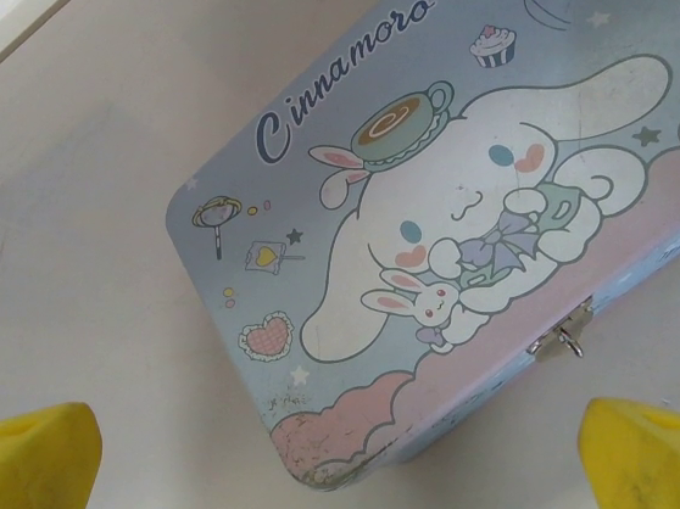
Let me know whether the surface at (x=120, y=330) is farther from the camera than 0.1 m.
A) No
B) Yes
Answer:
B)
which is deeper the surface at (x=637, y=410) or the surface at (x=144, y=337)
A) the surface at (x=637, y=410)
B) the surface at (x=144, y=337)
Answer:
B)
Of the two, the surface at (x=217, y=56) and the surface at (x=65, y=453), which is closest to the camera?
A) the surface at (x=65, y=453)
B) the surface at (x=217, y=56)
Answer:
A)
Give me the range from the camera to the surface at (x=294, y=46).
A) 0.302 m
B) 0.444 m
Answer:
A)
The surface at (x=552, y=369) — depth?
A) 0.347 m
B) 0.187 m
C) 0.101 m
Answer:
B)
